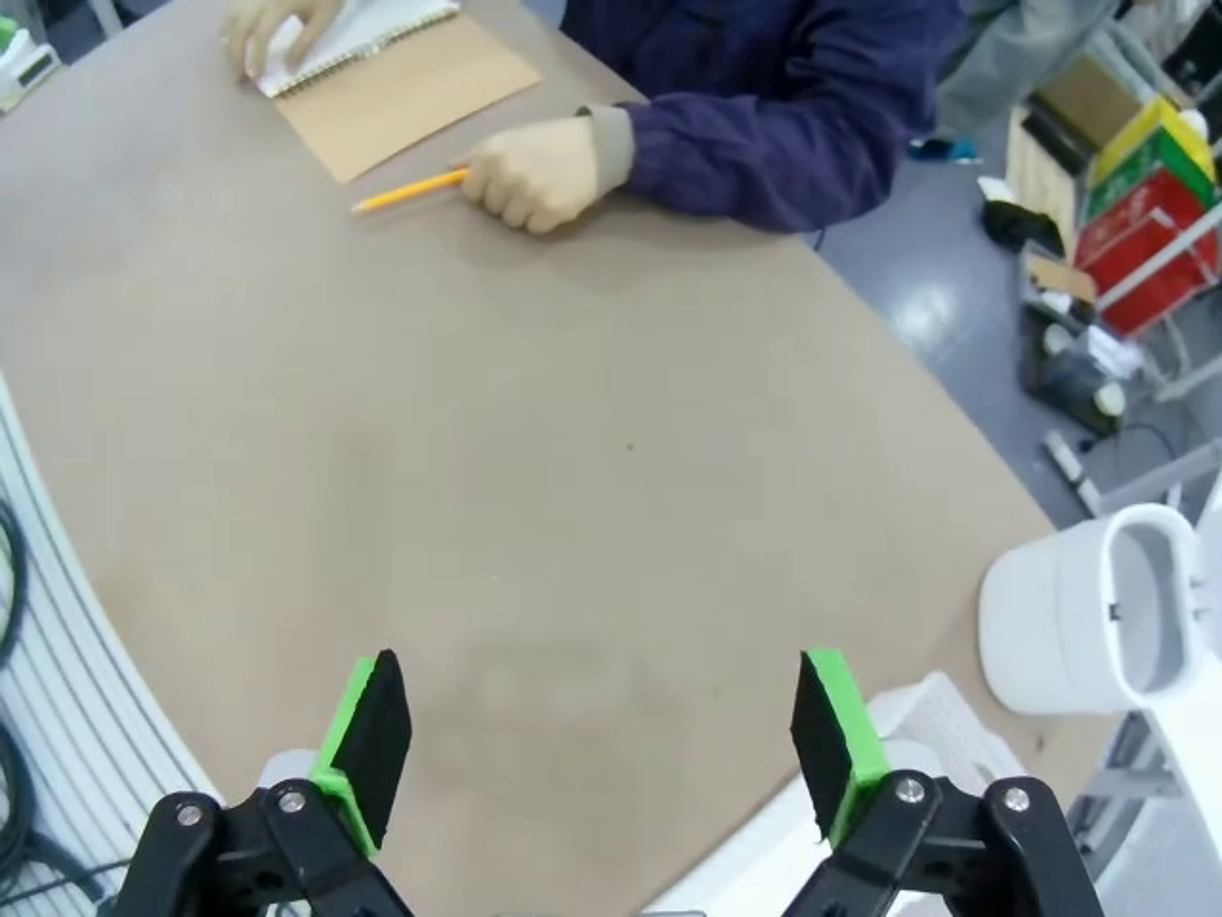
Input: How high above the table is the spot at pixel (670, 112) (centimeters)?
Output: Its height is 7.9 cm.
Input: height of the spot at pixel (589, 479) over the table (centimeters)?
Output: It's 0.0 cm up.
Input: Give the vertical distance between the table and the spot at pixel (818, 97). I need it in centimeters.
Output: It's 7.0 cm up.
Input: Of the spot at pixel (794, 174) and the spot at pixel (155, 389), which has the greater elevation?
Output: It's the spot at pixel (794, 174).
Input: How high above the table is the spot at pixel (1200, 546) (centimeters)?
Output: Its height is 13.6 cm.
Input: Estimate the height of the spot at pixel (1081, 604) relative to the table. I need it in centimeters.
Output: It's 11.7 cm up.
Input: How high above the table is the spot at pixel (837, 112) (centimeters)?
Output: Its height is 7.2 cm.
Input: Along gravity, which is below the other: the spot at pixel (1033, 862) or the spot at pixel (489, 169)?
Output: It's the spot at pixel (489, 169).
